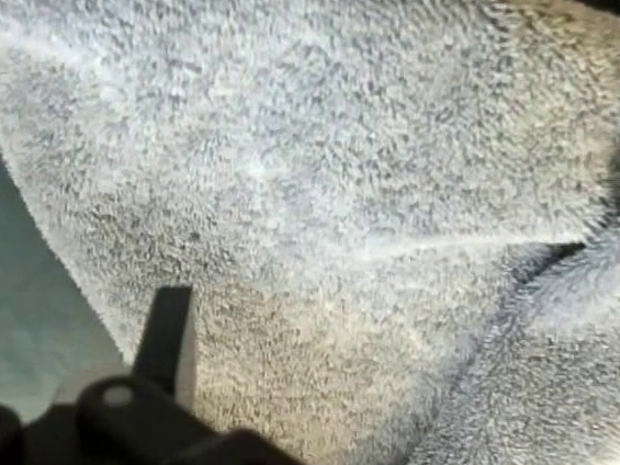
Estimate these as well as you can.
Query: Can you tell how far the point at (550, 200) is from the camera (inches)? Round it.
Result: About 10in
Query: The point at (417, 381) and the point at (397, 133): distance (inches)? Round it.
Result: About 4in
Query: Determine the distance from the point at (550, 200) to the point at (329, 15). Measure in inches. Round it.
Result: About 3in
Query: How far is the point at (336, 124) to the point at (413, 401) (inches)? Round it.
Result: About 4in
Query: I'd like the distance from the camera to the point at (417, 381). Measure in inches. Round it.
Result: About 11in
